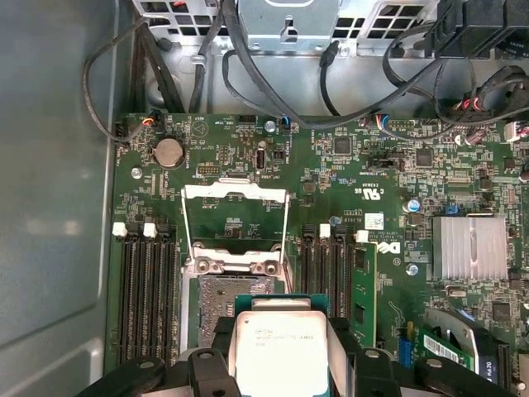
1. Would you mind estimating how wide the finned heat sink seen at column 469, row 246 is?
I'd estimate 46 millimeters.
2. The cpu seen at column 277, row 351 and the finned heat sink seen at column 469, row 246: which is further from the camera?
The finned heat sink is farther.
